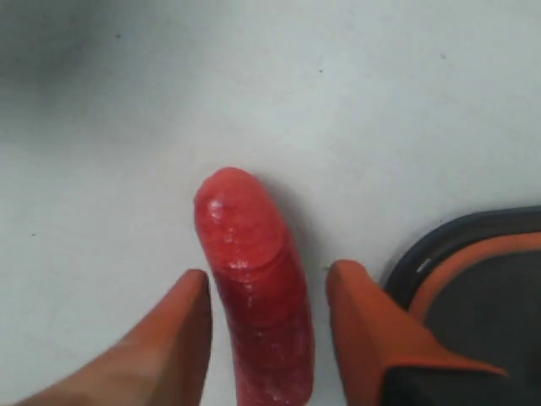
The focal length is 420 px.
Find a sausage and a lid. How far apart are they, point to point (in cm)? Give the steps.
Sausage: at (241, 229), depth ≈ 11.9 cm
Lid: at (482, 312), depth ≈ 16.6 cm
Difference in the image plane ≈ 10.0 cm
Depth difference = 16.6 − 11.9 = 4.7 cm
Straight-line distance = √(difference in the image plane² + depth difference²) = √(10.0² + 4.7²) = 11.0 cm
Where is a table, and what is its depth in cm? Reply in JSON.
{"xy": [339, 102], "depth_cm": 14.3}
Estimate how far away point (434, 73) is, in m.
0.144
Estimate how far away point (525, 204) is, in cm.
15.9
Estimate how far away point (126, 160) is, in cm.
14.1
